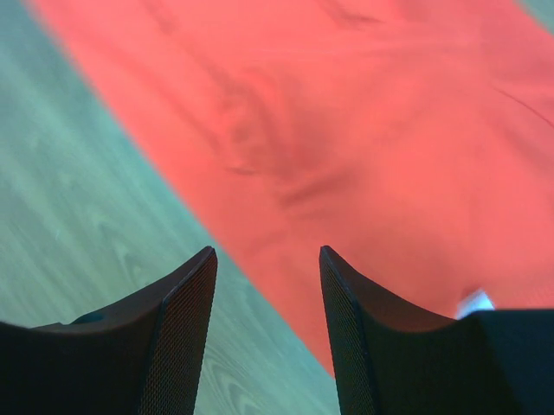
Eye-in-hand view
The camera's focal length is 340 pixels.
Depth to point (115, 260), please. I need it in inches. 11.2
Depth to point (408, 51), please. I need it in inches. 8.8
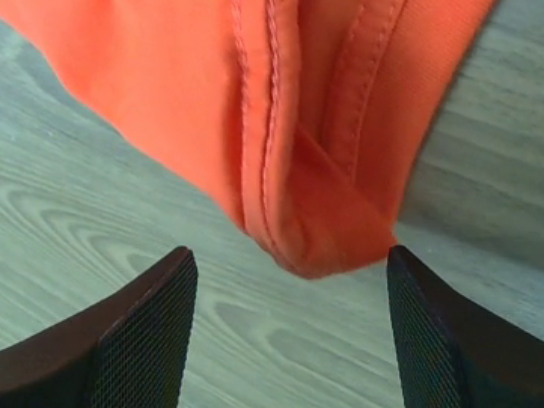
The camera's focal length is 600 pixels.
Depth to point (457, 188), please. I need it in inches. 6.1
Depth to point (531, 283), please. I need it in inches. 6.1
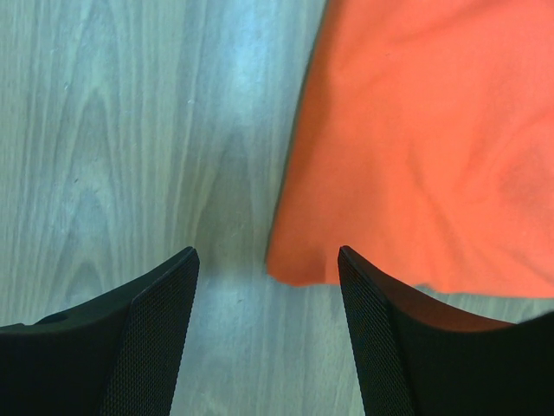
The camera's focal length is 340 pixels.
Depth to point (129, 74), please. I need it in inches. 6.1
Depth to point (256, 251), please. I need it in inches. 7.2
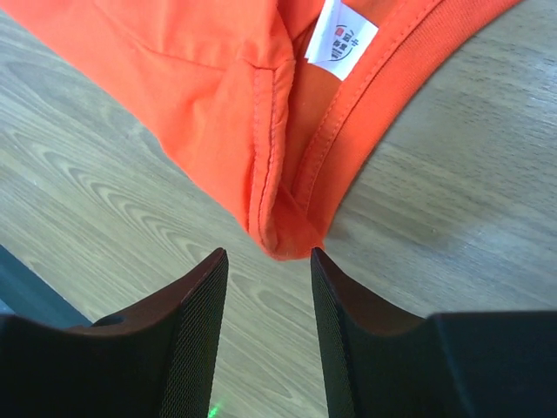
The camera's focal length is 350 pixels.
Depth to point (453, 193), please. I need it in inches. 6.0
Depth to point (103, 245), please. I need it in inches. 12.4
